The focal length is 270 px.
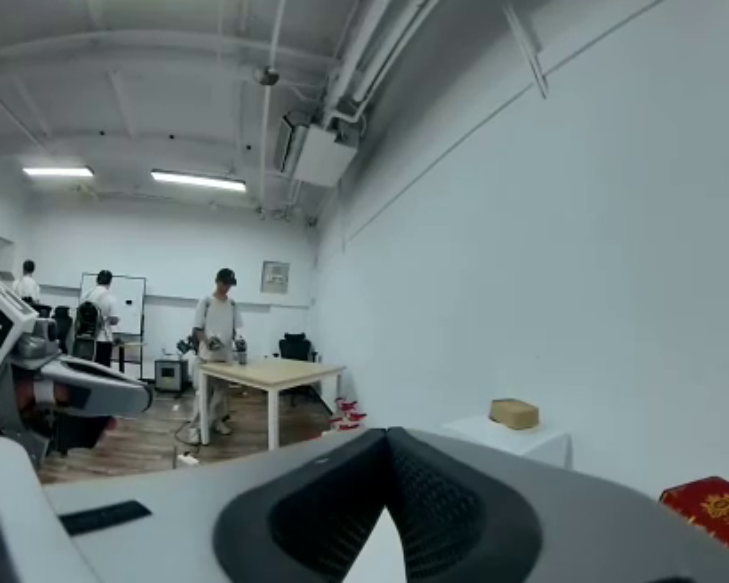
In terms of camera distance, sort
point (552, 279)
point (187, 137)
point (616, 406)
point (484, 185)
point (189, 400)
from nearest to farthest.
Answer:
1. point (616, 406)
2. point (552, 279)
3. point (484, 185)
4. point (187, 137)
5. point (189, 400)

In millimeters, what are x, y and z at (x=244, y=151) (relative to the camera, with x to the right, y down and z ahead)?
(-1626, -1854, 3277)

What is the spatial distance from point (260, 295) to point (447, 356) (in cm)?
386.9

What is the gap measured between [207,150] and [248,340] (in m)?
2.94

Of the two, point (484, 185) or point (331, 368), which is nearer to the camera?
point (484, 185)

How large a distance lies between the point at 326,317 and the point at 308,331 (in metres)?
1.11

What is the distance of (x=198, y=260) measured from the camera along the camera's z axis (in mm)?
4122

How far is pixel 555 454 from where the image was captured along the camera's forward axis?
596 mm

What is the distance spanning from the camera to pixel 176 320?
3.96m

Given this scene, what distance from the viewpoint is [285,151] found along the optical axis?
2.62 metres

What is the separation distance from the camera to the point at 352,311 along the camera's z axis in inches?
103.25

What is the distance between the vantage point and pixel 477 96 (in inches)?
46.17

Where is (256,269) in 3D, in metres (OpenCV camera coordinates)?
(-1.823, -0.376, 4.463)

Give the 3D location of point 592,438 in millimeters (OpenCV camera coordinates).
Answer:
(651, 428, 563)

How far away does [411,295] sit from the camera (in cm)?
162.7

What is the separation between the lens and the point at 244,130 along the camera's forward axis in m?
2.92

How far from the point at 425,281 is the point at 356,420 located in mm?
1129

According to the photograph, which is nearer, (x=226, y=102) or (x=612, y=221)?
(x=612, y=221)

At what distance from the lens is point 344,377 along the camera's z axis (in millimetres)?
2664

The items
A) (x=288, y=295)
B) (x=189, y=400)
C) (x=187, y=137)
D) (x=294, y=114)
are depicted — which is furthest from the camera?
(x=288, y=295)

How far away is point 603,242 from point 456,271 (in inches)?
27.48

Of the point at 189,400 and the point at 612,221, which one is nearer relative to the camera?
the point at 612,221

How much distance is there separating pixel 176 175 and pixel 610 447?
4166mm
